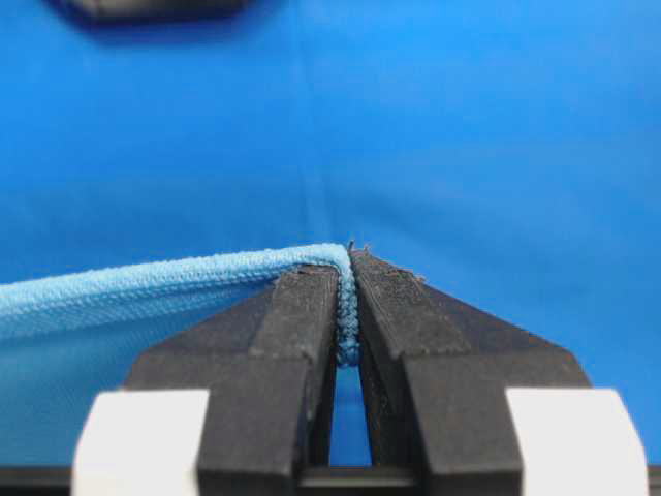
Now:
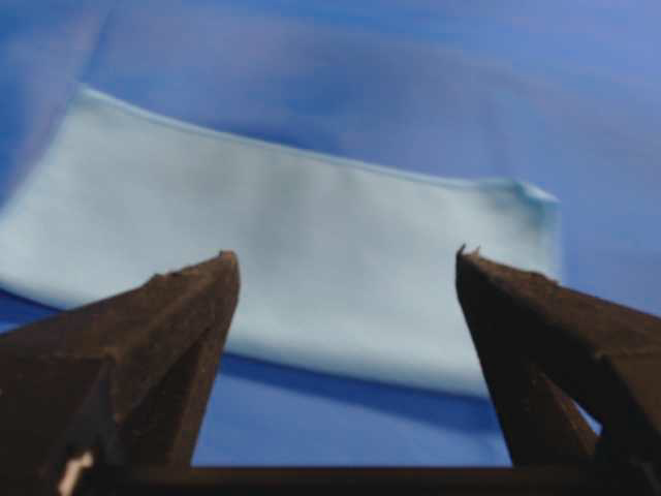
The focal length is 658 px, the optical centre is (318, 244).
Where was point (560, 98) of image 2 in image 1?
[425, 201]
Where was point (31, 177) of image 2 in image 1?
out of view
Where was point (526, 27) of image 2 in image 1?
[361, 77]
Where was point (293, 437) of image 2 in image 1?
out of view
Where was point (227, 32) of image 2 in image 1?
out of view
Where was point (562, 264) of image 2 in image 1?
out of view
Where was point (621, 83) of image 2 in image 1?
[511, 141]
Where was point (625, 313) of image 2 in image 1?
on the gripper
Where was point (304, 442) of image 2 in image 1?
out of view
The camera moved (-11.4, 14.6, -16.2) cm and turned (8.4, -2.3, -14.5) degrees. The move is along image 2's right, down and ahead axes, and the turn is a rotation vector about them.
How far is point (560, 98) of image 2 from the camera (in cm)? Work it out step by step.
Match in image 1: (425, 201)
Lens distortion: small
Corrected for the turn = (425, 201) rotated by (-8.4, 2.3, 14.5) degrees = (448, 329)
Disparity in y = 329 − 98 = 231 px
Pixels from centre = 329 − 244 = 85 px
Depth = (focal length × move down − pixels from centre × move ahead) ÷ disparity = (658 × 14.6 − 85 × (-16.2)) ÷ 231 = (9606.8 − (-1377)) ÷ 231 = 10983.8 ÷ 231 = 47.5 cm
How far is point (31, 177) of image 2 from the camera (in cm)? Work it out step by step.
Match in image 1: out of view, so can't triangulate
Depth ≈ 37.8 cm
